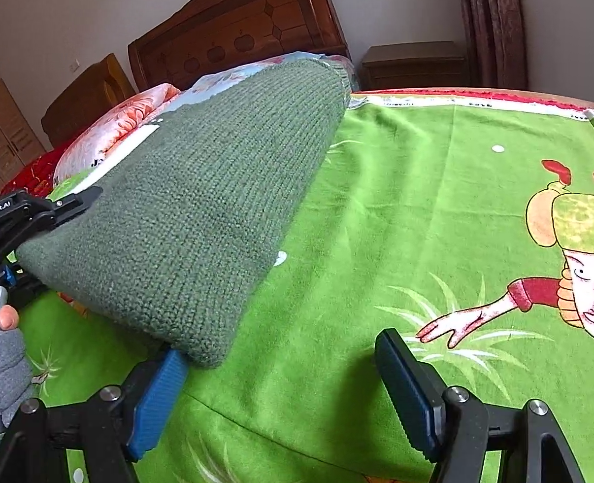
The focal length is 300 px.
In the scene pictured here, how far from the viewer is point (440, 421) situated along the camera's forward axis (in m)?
0.063

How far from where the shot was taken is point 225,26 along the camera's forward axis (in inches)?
55.62

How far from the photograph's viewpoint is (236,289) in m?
0.124

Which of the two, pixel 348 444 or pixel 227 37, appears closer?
pixel 348 444

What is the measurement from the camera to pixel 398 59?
3.672 feet

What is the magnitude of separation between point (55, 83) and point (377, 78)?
10.655 ft

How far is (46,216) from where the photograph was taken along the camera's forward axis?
0.541ft

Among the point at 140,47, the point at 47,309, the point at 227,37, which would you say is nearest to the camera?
the point at 47,309

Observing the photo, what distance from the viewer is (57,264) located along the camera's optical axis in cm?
10.4

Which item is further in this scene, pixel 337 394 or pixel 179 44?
pixel 179 44

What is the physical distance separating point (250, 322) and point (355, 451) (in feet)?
0.273

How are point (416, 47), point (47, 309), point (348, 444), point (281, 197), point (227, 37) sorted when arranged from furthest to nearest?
point (227, 37) → point (416, 47) → point (47, 309) → point (281, 197) → point (348, 444)

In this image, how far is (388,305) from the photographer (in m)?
0.135

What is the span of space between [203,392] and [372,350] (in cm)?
8.1

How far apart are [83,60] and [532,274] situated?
3185mm

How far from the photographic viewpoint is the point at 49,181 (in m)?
1.790

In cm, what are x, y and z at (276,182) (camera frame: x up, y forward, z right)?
(3.0, 15.1, -1.0)

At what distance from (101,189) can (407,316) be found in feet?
0.752

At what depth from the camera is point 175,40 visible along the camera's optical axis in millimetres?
1556

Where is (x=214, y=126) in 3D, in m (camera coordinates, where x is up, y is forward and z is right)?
(0.060, 0.145, -0.042)

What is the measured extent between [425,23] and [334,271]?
165.5cm

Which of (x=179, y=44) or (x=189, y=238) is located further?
(x=179, y=44)

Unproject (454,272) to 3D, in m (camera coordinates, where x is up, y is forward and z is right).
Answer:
(-0.015, 0.136, 0.079)
